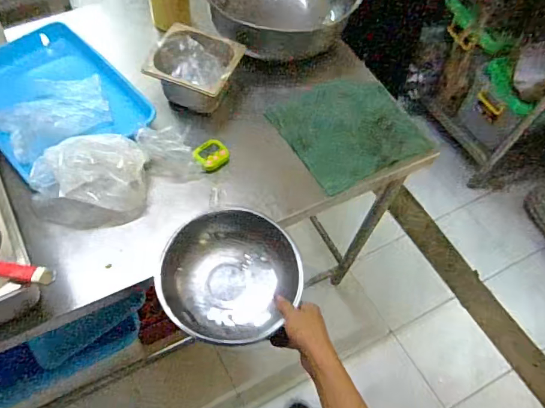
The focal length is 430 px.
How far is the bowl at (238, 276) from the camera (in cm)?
68.4
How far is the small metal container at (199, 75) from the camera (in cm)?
95.1
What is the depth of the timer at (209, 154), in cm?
91.1
